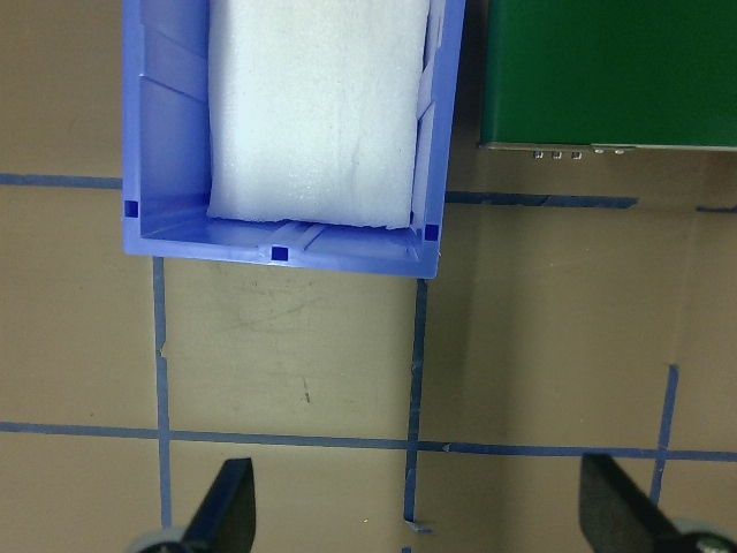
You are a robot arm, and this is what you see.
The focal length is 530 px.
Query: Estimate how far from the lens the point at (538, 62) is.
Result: 14.8 in
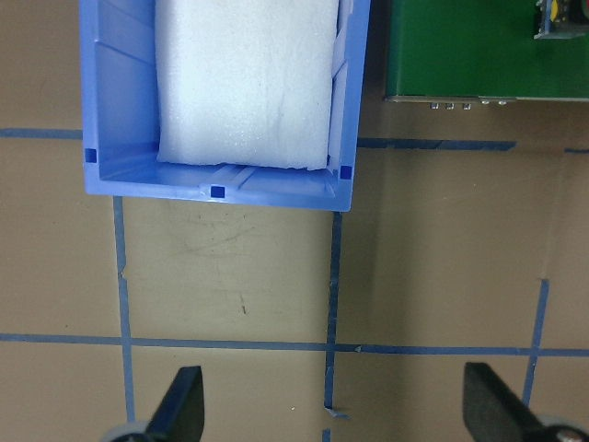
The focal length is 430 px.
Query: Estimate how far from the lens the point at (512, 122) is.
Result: 17.4 in
